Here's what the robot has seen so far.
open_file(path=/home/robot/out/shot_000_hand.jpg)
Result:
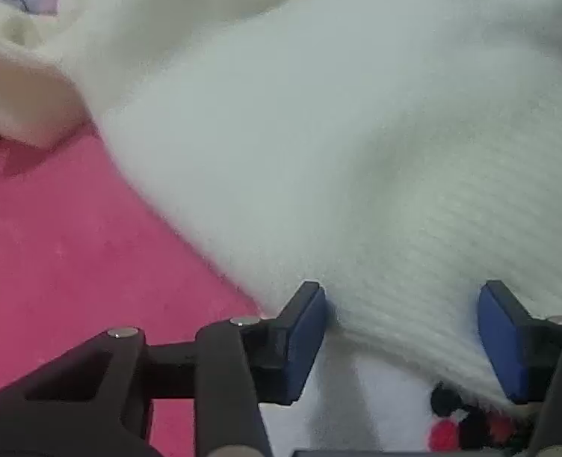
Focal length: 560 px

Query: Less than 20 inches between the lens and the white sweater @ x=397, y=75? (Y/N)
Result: Y
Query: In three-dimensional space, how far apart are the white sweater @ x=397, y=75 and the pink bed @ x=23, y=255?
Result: approx. 9.0 inches
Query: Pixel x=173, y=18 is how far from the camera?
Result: approx. 14.0 inches
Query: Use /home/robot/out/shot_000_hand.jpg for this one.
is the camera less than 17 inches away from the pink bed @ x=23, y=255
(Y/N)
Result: Y
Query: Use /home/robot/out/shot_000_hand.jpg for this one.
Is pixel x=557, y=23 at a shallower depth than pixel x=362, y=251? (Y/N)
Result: N
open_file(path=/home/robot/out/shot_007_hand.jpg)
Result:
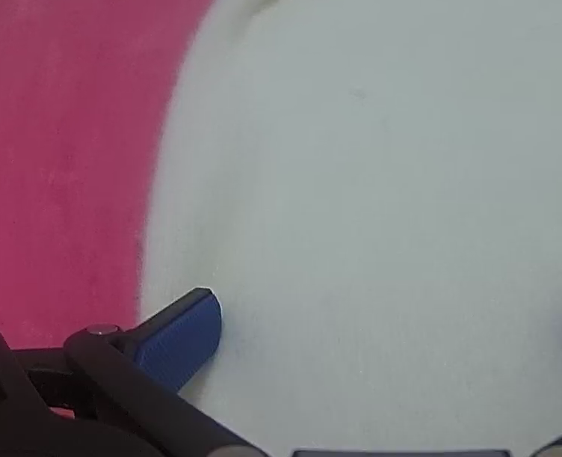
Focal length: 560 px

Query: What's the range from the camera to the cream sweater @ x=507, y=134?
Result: approx. 6.8 inches
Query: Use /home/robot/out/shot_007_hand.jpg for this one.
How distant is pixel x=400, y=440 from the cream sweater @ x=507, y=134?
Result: approx. 4.2 inches
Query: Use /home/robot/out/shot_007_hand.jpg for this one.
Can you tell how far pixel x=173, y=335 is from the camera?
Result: approx. 4.6 inches
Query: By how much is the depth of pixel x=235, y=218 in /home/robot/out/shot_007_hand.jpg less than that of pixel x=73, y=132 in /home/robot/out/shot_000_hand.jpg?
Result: 8.9 inches
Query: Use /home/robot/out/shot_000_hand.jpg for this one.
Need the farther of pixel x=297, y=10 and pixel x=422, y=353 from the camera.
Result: pixel x=297, y=10
